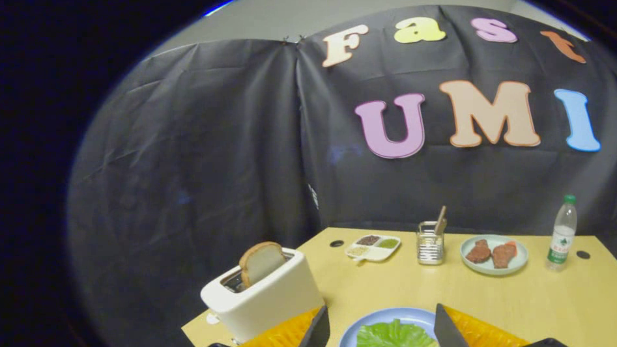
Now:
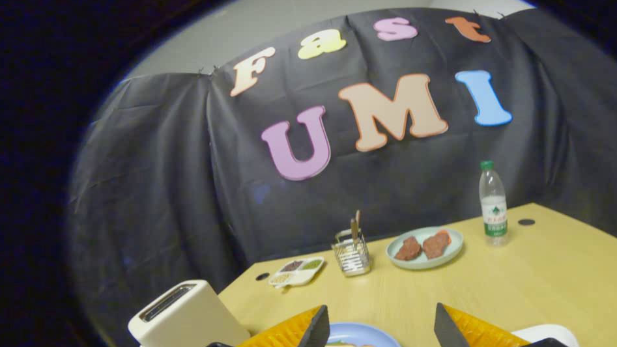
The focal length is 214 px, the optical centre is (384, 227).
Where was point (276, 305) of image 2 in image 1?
[350, 276]
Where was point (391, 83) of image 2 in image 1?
[492, 86]
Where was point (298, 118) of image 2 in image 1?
[396, 100]
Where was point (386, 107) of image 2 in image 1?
[485, 109]
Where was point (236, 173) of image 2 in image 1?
[325, 141]
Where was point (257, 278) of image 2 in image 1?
[330, 244]
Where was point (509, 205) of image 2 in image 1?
[576, 235]
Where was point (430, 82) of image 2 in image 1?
[530, 93]
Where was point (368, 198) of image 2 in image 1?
[452, 190]
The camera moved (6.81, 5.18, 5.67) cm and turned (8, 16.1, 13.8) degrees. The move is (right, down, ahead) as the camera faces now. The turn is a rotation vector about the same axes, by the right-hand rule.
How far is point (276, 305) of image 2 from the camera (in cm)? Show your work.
In image 1: (350, 276)
Lens distortion: too large to triangulate
Depth by eye ≈ 45.7 cm
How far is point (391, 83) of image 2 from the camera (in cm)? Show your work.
In image 1: (492, 86)
Lens distortion: too large to triangulate
Depth by eye ≈ 67.1 cm
